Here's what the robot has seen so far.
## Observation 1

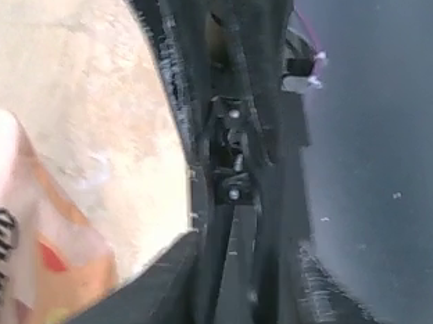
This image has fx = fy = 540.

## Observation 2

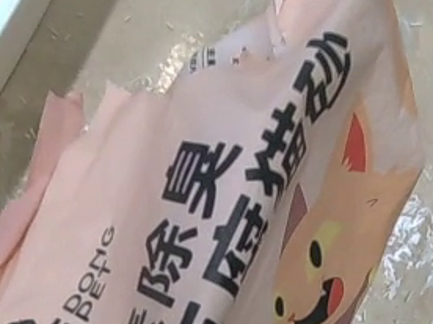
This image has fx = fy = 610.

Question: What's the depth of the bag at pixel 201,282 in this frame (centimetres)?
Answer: ~15.8 centimeters

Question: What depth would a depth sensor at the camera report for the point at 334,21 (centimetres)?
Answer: ~19.3 centimeters

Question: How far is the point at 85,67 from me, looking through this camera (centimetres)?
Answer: ~35.4 centimeters

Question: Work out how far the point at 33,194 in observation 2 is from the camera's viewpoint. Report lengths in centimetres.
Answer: ~23.7 centimeters

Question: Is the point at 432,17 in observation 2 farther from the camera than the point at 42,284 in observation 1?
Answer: Yes

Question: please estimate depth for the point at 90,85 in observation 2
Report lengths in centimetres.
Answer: ~35.1 centimeters

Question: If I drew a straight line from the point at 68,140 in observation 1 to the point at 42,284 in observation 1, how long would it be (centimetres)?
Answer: ~21.1 centimeters

